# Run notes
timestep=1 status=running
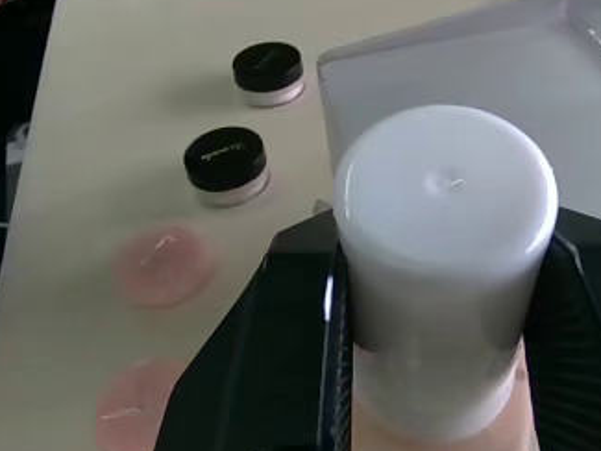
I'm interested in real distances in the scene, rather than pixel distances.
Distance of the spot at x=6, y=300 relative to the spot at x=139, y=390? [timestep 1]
About 4.6 inches.
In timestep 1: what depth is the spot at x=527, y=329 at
About 3.5 inches.
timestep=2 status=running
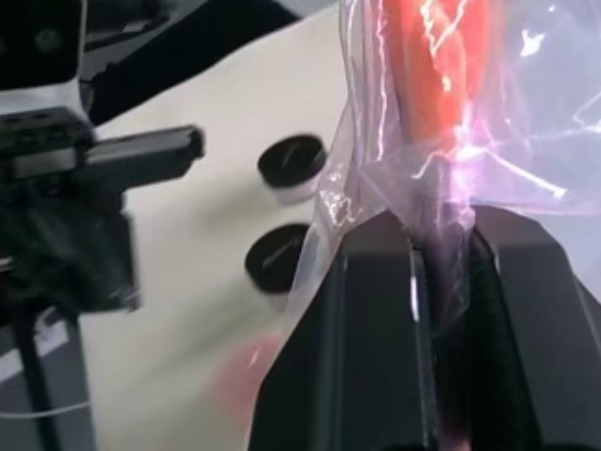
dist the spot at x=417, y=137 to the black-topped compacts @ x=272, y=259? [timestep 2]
About 14.2 inches.
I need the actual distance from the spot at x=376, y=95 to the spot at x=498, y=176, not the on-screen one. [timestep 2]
About 0.8 inches.
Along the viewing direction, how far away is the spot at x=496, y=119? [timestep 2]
About 3.8 inches.
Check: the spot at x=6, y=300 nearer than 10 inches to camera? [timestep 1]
Nope.
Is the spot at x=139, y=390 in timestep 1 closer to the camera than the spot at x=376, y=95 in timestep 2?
Nope.
